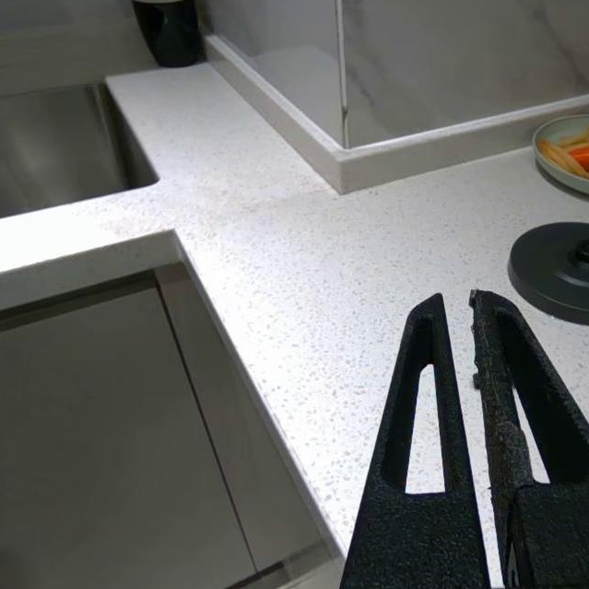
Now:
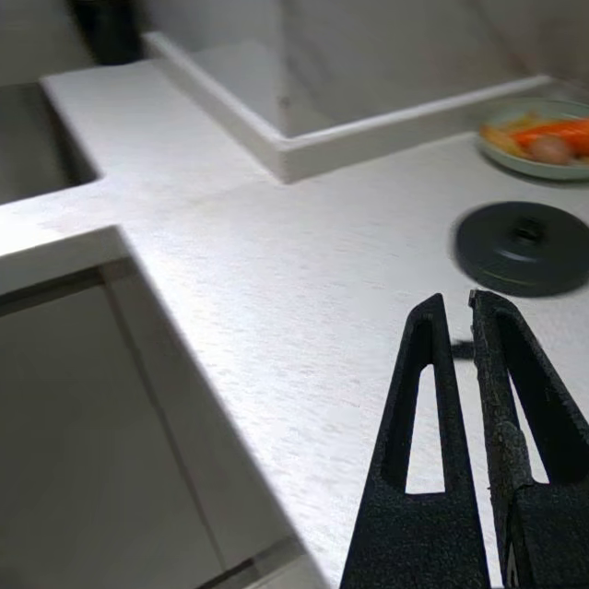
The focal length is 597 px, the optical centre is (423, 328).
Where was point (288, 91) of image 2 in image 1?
[348, 100]
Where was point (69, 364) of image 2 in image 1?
[119, 364]
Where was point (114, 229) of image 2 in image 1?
[171, 233]
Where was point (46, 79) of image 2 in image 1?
[110, 80]
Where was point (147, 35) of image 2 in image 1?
[210, 38]
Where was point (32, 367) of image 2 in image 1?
[83, 365]
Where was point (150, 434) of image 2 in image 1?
[192, 436]
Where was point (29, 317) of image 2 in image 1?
[83, 317]
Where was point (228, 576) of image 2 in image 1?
[257, 578]
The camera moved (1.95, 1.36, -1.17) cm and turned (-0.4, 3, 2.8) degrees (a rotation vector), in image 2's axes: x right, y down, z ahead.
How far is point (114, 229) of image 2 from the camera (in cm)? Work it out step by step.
Match in image 1: (171, 233)
Lens distortion: small
Without the rotation = (171, 233) rotated by (0.4, -3, -2.8) degrees = (128, 240)
Disparity in x = 128 − 114 = 14 px
Pixels from centre = 128 − 423 = -295 px
Depth = (focal length × move right − pixels from centre × move ahead) / disparity = (597 × 1.95 − (-295) × (-1.17)) / 14 = (1164.15 − 345.15) / 14 = 819 / 14 = 58.5 cm
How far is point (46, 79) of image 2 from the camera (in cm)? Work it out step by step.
Match in image 1: (110, 80)
Lens distortion: too large to triangulate
Estimated depth ≈ 85.0 cm
